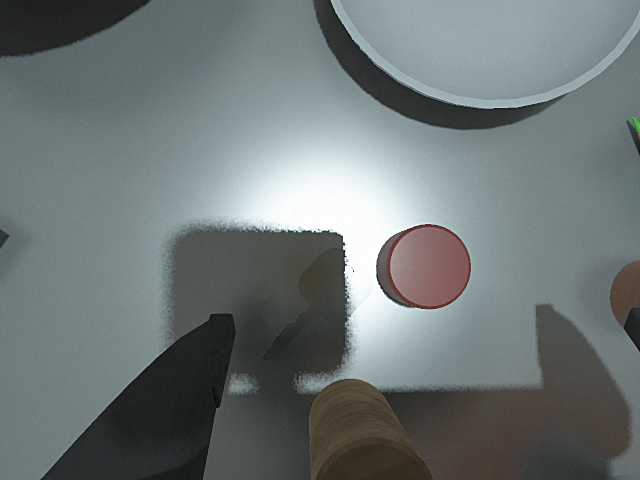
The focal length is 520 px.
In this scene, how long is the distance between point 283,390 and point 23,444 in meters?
0.103

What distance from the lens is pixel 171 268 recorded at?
207 mm

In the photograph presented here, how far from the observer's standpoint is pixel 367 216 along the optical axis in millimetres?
210

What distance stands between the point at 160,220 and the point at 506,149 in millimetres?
145

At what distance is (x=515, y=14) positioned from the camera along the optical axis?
213 millimetres

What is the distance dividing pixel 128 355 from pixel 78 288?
0.033 metres

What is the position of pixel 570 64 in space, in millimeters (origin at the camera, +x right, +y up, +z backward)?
(95, 66, -195)

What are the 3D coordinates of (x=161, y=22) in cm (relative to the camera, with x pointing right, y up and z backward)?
(-6.5, 8.9, -21.2)

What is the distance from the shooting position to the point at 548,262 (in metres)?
0.212

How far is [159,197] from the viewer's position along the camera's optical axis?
20.8 cm

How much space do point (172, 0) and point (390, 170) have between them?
0.114 meters

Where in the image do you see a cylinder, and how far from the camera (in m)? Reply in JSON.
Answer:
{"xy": [424, 266], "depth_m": 0.182}

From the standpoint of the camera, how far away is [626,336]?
0.692 ft

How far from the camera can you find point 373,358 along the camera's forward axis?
0.208m

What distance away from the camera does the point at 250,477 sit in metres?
0.204
